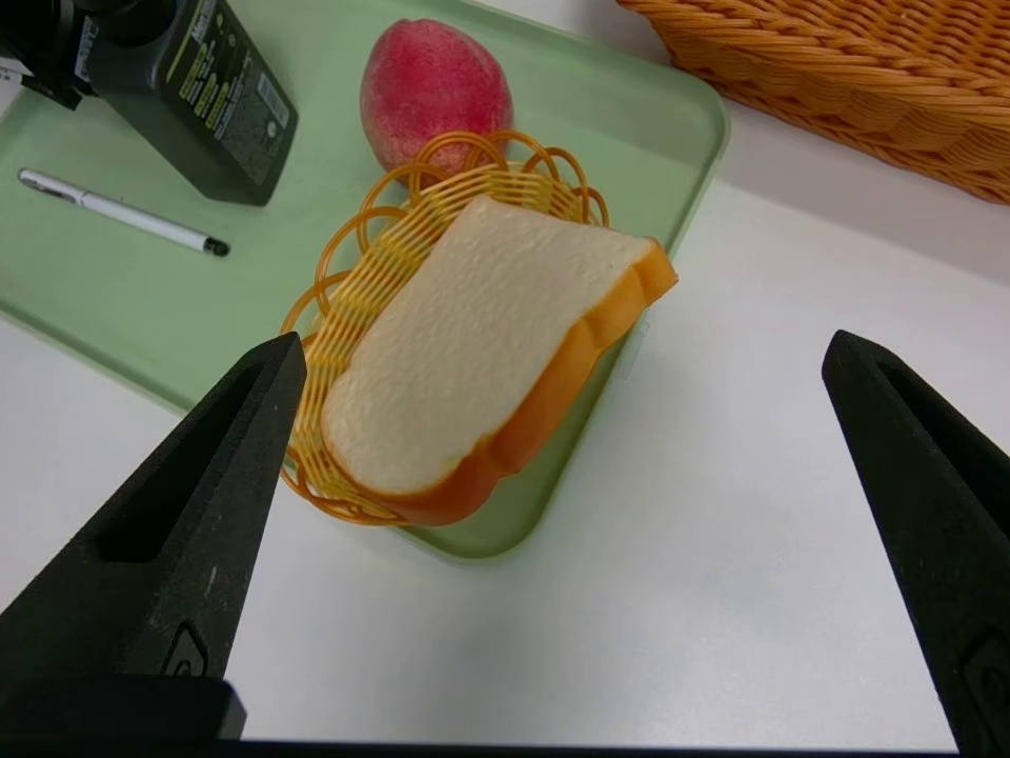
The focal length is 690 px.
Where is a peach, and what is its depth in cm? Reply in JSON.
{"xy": [435, 82], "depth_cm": 29.3}
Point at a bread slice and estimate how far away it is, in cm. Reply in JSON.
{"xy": [532, 287], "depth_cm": 25.6}
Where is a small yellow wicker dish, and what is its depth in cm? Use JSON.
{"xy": [392, 230], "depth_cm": 30.4}
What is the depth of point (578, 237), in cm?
25.8
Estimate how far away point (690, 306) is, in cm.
32.7
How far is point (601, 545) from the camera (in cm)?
30.2
